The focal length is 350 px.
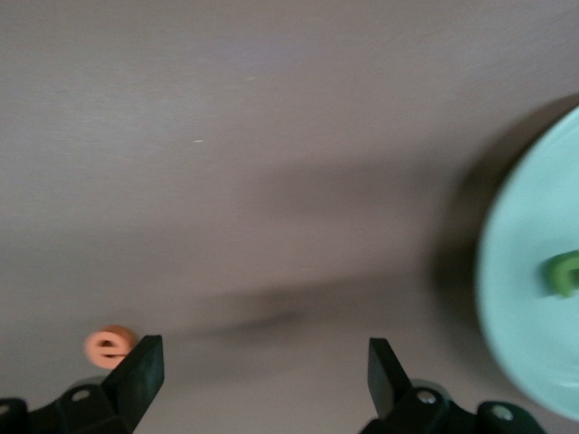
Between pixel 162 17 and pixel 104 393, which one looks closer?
pixel 104 393

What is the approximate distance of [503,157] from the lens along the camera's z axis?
7.50 inches

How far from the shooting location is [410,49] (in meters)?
0.180

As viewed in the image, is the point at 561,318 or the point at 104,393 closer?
the point at 104,393

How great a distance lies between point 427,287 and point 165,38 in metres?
0.200

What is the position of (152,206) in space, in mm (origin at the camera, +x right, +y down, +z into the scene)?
(-79, -7, 197)

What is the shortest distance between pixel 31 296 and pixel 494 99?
288mm

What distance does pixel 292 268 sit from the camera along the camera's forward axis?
205 mm

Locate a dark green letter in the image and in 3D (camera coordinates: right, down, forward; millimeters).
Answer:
(563,274), at (152, 31, 194)

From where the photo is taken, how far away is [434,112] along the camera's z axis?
186 millimetres

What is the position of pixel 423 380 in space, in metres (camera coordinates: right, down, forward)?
(0.084, 0.102, 0.220)

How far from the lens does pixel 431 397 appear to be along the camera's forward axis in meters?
0.103

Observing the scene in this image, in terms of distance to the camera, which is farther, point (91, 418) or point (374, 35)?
point (374, 35)

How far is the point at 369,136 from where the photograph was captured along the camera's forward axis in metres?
0.189

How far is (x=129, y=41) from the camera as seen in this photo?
180mm

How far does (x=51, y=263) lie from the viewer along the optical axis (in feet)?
0.671

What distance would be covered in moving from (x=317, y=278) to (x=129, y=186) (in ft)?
0.390

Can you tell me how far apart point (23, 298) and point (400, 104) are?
246mm
